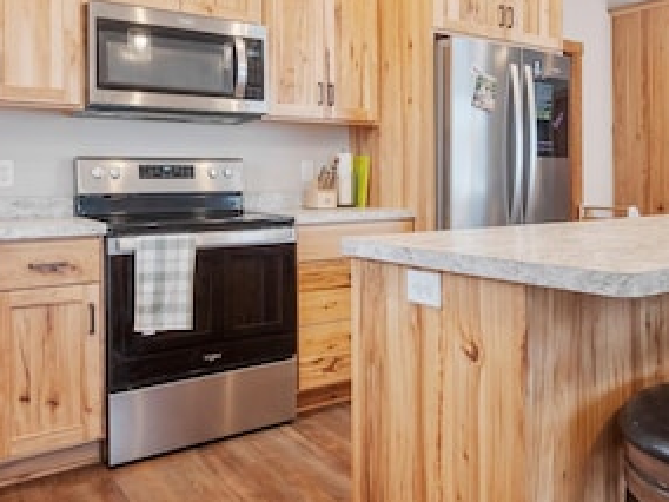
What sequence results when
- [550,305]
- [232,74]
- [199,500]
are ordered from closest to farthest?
1. [550,305]
2. [199,500]
3. [232,74]

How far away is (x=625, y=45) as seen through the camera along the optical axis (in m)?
5.08

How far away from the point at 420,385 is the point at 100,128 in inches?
89.3

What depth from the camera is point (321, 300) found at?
316 centimetres

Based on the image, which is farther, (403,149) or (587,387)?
(403,149)

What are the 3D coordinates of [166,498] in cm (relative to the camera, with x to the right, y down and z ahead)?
(-54, 82, 248)

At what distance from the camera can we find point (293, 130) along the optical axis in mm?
3660

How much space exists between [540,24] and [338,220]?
172 cm

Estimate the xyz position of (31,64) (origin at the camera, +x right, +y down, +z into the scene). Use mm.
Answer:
(-1172, -754, 2771)

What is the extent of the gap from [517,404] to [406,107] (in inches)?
91.9

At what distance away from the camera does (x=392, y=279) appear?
160cm

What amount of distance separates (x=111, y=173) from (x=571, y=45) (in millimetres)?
3575

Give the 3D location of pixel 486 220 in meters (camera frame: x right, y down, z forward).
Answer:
(0.81, -0.17, 3.42)

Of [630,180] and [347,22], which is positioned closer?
[347,22]

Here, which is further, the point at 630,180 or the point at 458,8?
the point at 630,180

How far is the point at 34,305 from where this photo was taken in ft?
8.47

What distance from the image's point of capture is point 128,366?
2730mm

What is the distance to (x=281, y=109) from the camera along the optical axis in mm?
3298

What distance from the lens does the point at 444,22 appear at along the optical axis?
128 inches

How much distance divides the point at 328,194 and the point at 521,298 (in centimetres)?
242

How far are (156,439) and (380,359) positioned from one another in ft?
4.74

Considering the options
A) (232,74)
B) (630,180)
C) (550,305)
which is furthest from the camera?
(630,180)

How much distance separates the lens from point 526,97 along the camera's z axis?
347 cm
